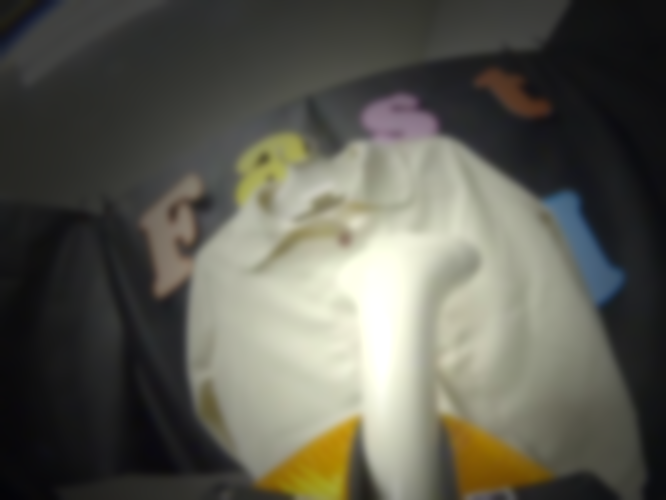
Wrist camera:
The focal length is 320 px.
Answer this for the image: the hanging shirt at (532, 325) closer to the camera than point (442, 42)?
Yes
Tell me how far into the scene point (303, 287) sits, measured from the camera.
33.0 cm
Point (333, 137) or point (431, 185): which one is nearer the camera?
Point (431, 185)
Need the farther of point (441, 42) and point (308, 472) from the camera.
Point (441, 42)
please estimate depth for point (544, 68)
76.8 cm
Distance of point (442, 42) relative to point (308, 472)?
265.4 cm
